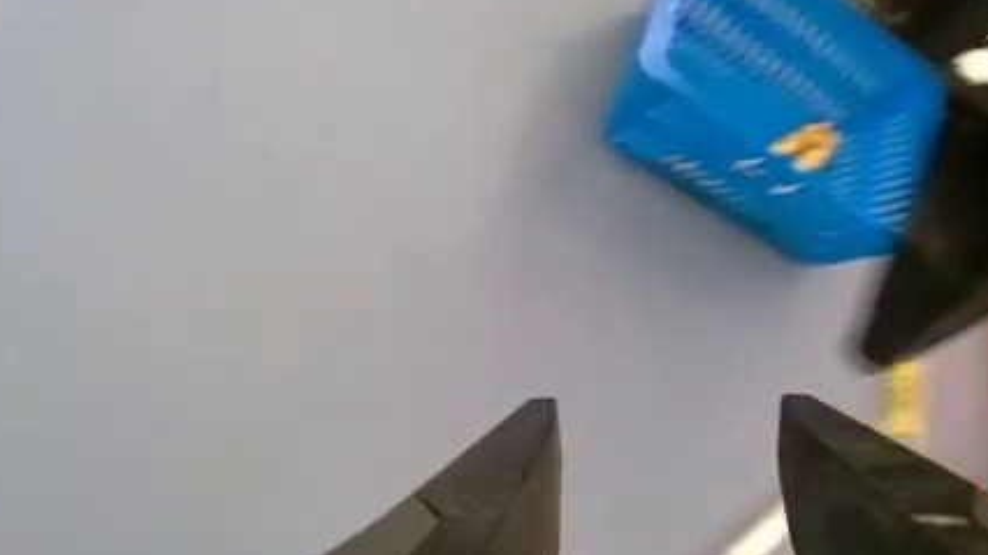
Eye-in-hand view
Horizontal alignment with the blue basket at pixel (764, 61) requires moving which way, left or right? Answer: Looks like right.
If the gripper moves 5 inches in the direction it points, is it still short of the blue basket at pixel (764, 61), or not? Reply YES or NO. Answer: YES
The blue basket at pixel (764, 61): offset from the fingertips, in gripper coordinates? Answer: Shift 2.9 inches to the right, 1.6 inches up and 12.0 inches forward.
